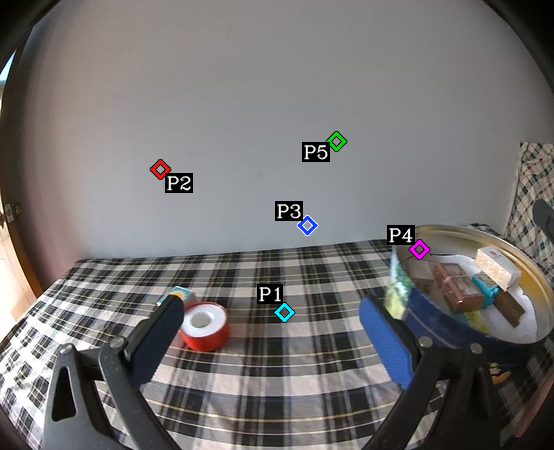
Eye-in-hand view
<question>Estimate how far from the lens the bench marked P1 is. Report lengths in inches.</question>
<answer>Roughly 9.3 inches.</answer>
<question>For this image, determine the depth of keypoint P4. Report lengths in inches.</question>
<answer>Roughly 10.8 inches.</answer>
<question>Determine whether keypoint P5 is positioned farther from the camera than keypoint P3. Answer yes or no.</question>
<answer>No.</answer>
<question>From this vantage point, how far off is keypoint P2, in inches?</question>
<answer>Roughly 13.1 inches.</answer>
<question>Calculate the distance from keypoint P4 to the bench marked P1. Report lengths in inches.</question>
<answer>Roughly 9.1 inches.</answer>
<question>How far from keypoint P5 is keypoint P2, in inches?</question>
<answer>Roughly 12.2 inches.</answer>
